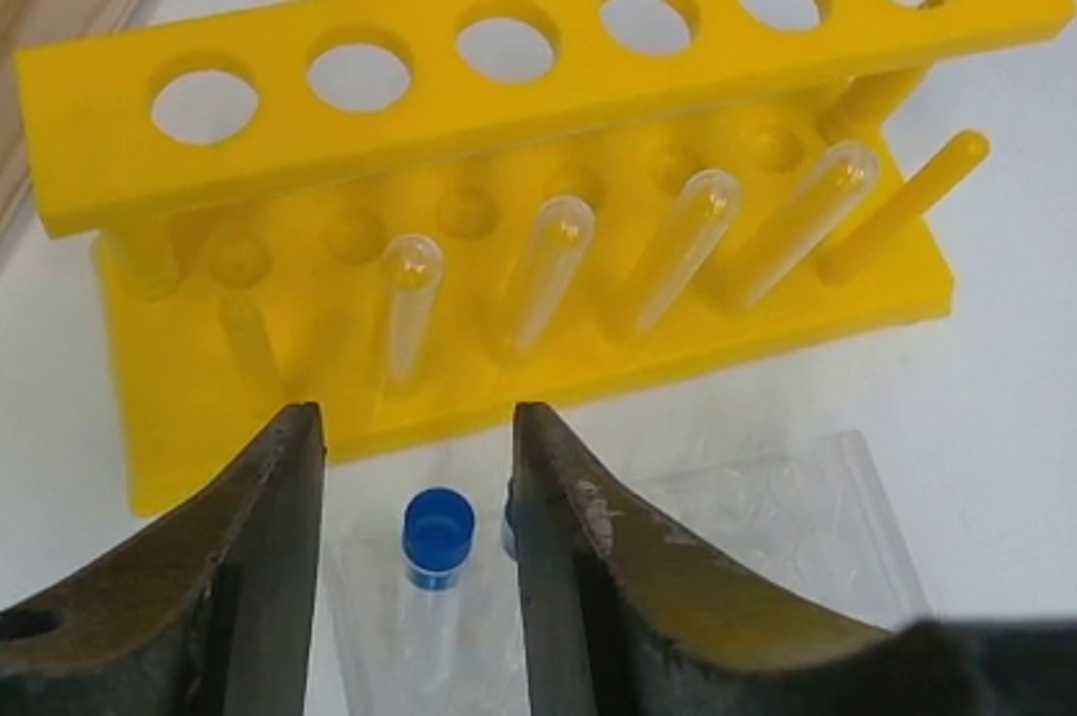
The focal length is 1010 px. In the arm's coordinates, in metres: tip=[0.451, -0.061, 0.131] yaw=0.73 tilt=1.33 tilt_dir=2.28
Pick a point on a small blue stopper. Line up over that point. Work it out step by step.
Small blue stopper: at (441, 518)
Where the gripper would land: (376, 570)
Offset right in the picture ≈ 0.007 m
Offset up in the picture ≈ -0.005 m (measured parallel to the ground, though from here the point appears above the landing spot)
Picture right, in the arm's axes = (cos(yaw), sin(yaw)) = (cos(0.73), sin(0.73)) = (0.745, 0.667)
Picture up, in the arm's axes = (-sin(yaw), cos(yaw)) = (-0.667, 0.745)
Move = offset right × picture right + offset up × picture up = 0.007 × (0.745, 0.667) + (-0.005) × (-0.667, 0.745) = (0.009, 0.001) m
Target = tip + move = (0.451, -0.061) + (0.009, 0.001) = (0.460, -0.060) m
Distance to move = √(0.009² + 0.001²) = 0.009 m
Lined up already (within 0.02 m)? 0.009 < 0.02, so yes
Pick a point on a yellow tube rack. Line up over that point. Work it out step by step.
Yellow tube rack: at (629, 220)
Where the gripper would land: (376, 570)
Offset right in the picture ≈ 0.068 m
Offset up in the picture ≈ 0.094 m
Picture right, in the arm's axes = (cos(yaw), sin(yaw)) = (cos(0.73), sin(0.73)) = (0.745, 0.667)
Picture up, in the arm's axes = (-sin(yaw), cos(yaw)) = (-0.667, 0.745)
Move = offset right × picture right + offset up × picture up = 0.068 × (0.745, 0.667) + 0.094 × (-0.667, 0.745) = (-0.012, 0.115) m
Target = tip + move = (0.451, -0.061) + (-0.012, 0.115) = (0.439, 0.054) m
Distance to move = √((-0.012)² + 0.115²) = 0.116 m
Lined up already (within 0.02 m)? 0.116 ≥ 0.02, so no
